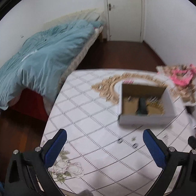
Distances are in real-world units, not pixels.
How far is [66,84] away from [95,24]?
5.311ft

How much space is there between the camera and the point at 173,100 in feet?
0.99

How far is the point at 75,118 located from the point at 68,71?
0.33 m

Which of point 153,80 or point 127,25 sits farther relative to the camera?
point 127,25

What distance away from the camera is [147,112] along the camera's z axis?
0.803 ft

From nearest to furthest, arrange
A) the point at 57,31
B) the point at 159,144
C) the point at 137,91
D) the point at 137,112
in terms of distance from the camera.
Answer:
the point at 159,144 → the point at 137,112 → the point at 137,91 → the point at 57,31

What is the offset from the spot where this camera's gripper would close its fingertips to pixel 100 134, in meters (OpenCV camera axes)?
(-0.002, 0.071, 0.142)

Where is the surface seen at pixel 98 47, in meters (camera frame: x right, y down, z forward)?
(0.002, -1.128, 1.824)

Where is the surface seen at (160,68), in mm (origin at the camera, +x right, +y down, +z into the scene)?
(684, -335, 811)

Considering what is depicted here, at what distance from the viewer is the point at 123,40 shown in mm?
2017

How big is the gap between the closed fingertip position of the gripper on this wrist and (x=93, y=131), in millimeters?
165

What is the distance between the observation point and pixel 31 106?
1.603ft

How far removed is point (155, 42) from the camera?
1.30m

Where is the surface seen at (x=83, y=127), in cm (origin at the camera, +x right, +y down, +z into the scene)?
(-4.9, 9.5, 29.1)

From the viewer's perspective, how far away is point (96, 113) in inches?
12.51

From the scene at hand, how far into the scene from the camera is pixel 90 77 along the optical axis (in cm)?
44.4

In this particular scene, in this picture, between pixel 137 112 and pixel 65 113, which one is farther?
pixel 65 113

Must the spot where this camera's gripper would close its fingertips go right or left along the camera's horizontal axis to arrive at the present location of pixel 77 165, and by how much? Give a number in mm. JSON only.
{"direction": "left", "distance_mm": 72}

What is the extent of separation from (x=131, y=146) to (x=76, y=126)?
0.609 feet

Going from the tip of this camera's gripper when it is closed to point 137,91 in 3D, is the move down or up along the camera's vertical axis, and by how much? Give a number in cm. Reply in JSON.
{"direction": "up", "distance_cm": 6.5}

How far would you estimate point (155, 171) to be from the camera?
0.17 metres

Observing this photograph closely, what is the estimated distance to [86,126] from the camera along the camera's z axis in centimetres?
29.2

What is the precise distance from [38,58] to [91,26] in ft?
3.75

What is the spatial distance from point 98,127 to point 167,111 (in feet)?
0.81

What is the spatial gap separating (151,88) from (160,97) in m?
0.07

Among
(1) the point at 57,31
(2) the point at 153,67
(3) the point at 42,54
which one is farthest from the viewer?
(1) the point at 57,31

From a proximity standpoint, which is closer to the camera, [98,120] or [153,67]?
[98,120]
